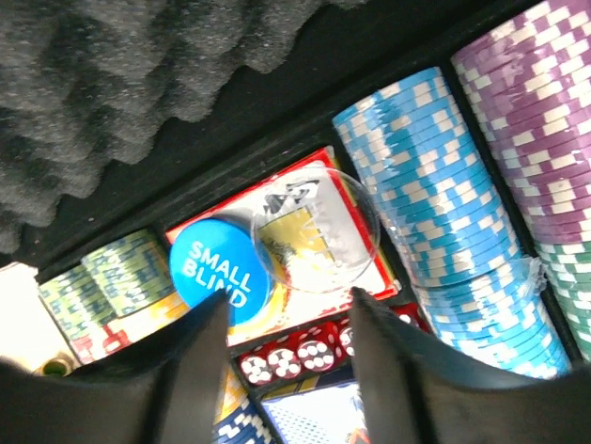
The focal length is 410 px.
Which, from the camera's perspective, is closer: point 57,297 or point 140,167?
point 140,167

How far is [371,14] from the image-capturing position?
125 millimetres

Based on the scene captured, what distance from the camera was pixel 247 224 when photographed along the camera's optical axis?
176 millimetres

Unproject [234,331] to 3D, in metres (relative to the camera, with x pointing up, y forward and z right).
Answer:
(-0.053, 0.195, -0.029)

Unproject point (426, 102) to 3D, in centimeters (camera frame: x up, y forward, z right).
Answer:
(3.7, 12.6, 4.0)

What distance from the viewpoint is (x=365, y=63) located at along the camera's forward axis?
5.22 inches

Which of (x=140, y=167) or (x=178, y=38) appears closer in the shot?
(x=178, y=38)

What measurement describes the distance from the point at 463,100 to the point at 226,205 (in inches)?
4.00

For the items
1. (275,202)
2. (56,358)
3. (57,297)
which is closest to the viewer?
(275,202)

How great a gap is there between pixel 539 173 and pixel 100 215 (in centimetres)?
17.9

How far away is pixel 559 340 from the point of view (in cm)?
14.3

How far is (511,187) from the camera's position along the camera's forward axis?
133mm

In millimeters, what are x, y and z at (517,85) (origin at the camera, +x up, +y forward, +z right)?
(38, 114, 62)

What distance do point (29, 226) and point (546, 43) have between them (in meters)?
0.229

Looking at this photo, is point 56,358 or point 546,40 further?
point 56,358

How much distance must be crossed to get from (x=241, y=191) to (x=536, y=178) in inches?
4.40

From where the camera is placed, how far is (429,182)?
0.419 ft

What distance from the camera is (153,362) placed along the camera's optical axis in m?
0.077

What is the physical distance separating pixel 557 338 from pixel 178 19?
157 mm

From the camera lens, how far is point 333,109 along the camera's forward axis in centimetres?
13.8

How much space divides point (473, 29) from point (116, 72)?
0.099 meters

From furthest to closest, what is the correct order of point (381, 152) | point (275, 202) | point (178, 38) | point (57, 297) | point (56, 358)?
point (56, 358) > point (57, 297) > point (275, 202) > point (381, 152) > point (178, 38)

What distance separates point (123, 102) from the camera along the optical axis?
121mm
